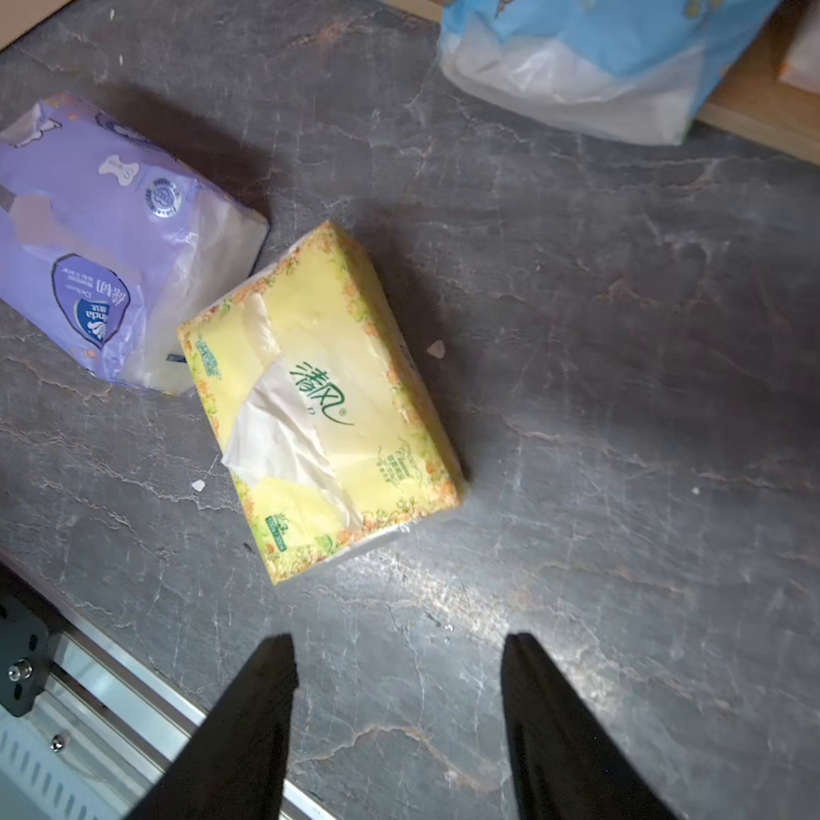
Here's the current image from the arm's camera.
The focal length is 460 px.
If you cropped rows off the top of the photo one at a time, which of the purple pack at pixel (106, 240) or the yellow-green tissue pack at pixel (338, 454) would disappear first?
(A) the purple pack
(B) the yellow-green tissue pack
A

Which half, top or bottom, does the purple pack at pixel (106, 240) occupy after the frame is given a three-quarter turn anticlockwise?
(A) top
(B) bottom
A

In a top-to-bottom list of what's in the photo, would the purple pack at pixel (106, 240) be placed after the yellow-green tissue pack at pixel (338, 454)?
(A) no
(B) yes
A

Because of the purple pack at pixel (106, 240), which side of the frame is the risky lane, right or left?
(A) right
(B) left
B

